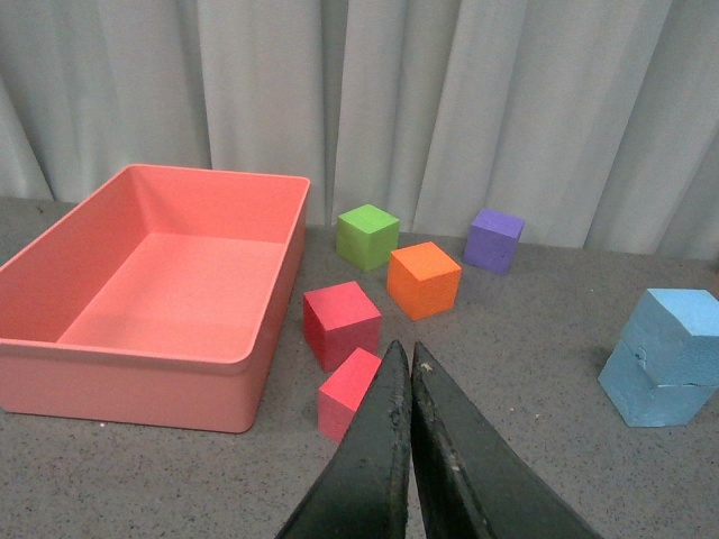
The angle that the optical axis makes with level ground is 34 degrees.
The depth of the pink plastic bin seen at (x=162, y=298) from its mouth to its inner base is 10 cm.
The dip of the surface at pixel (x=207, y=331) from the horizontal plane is 0 degrees.
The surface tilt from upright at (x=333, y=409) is 2 degrees.
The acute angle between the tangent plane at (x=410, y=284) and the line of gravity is 0 degrees.
